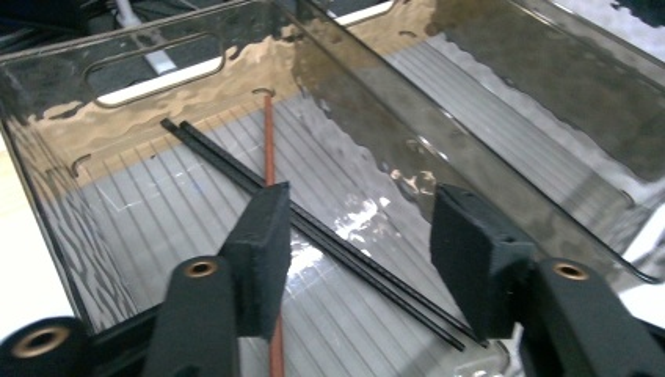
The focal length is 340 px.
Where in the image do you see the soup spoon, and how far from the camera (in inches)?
I can't tell, because I don't see any soup spoon.
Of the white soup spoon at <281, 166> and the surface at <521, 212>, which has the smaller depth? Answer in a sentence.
I can't find the white soup spoon in this picture.
Which is farther from the spot the photo was taken from, the surface at <538, 343> or the surface at <532, 84>? Tell me briefly.
The surface at <532, 84>, it's more distant.
